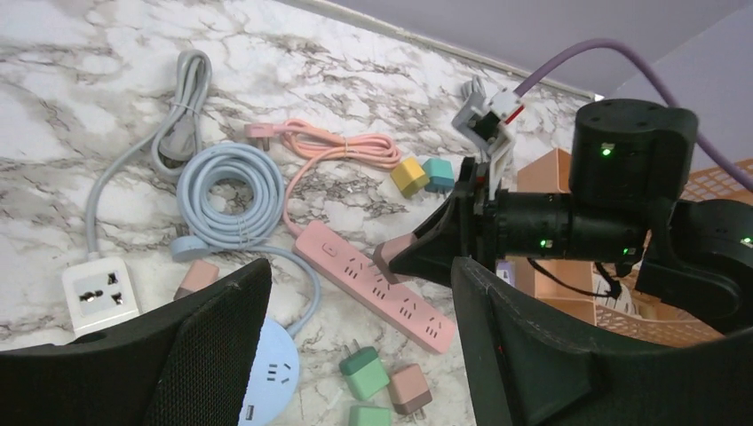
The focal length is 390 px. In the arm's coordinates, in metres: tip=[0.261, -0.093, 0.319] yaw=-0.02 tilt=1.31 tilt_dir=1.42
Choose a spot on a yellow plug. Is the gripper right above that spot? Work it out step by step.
Yellow plug: pixel (408, 175)
Going straight down, the gripper lands at: (246, 339)
Error right in the image ≈ 0.183 m
Error up in the image ≈ 0.220 m
Image right, in the arm's axes = (cos(yaw), sin(yaw)) = (cos(-0.02), sin(-0.02)) = (1.000, -0.020)
Image up, in the arm's axes = (-sin(yaw), cos(yaw)) = (0.020, 1.000)
Move = error right * image right + error up * image up = 0.183 * (1.000, -0.020) + 0.220 * (0.020, 1.000) = (0.187, 0.216) m
Target = tip + move = (0.261, -0.093) + (0.187, 0.216) = (0.448, 0.123) m
Length of the move = sqrt(0.187^2 + 0.216^2) = 0.286 m
Lined up (within 0.02 m)? 0.286 >= 0.02, so no
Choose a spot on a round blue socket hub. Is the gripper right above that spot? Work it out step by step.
Round blue socket hub: pixel (275, 370)
Going straight down, the gripper lands at: (246, 339)
Error right in the image ≈ 0.028 m
Error up in the image ≈ -0.031 m
Image right, in the arm's axes = (cos(yaw), sin(yaw)) = (cos(-0.02), sin(-0.02)) = (1.000, -0.020)
Image up, in the arm's axes = (-sin(yaw), cos(yaw)) = (0.020, 1.000)
Move = error right * image right + error up * image up = 0.028 * (1.000, -0.020) + (-0.031) * (0.020, 1.000) = (0.027, -0.032) m
Target = tip + move = (0.261, -0.093) + (0.027, -0.032) = (0.288, -0.125) m
Length of the move = sqrt(0.027^2 + (-0.032)^2) = 0.042 m
Lined up (within 0.02 m)? 0.042 >= 0.02, so no
